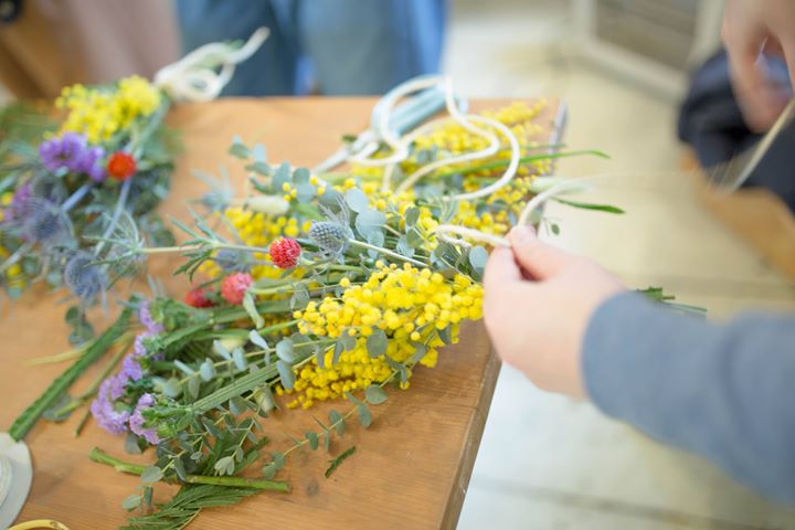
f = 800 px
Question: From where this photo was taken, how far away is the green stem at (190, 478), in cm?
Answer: It's roughly 46 cm from the lens.

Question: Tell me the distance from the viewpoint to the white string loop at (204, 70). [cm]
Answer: It's about 73 cm away.

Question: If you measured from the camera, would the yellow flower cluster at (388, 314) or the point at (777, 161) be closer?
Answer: I'd say the yellow flower cluster at (388, 314).

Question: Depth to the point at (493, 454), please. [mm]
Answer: 830 mm.

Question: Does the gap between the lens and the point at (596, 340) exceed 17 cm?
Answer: Yes

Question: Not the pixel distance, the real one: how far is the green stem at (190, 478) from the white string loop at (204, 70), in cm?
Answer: It's about 41 cm.

